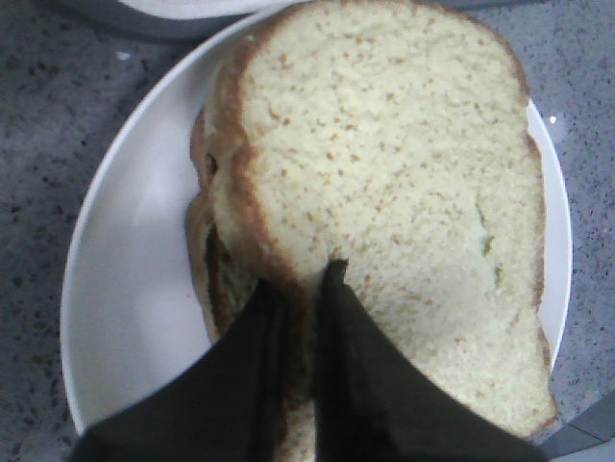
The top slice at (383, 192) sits 12.5 cm from the camera.
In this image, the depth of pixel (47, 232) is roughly 12.5 cm.
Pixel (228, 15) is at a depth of 13.3 cm.
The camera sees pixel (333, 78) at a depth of 11.7 cm.
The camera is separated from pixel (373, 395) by 7.0 cm.
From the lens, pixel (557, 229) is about 18.8 cm away.
